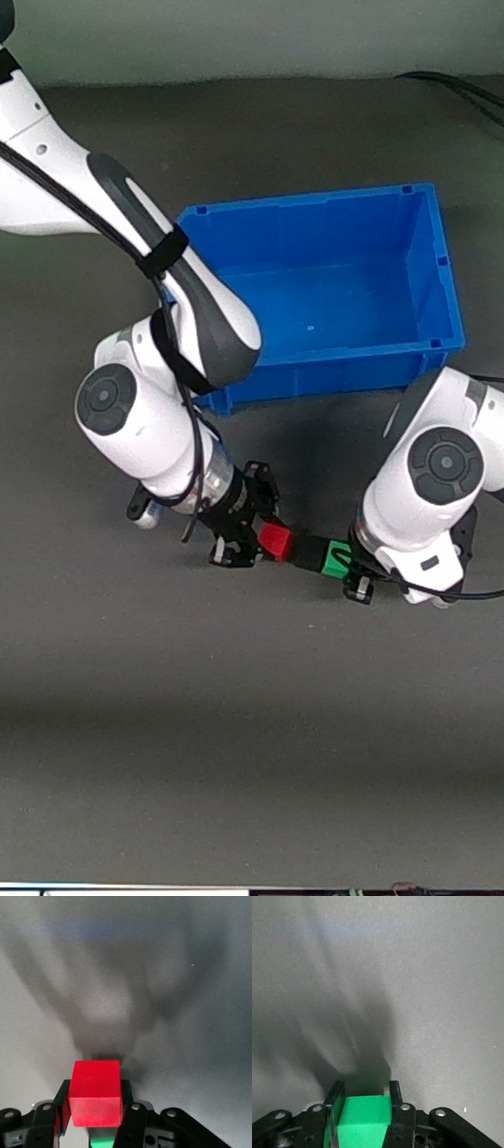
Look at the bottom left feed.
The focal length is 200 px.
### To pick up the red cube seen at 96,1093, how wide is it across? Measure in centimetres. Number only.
3.4

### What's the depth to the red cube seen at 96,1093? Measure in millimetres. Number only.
128

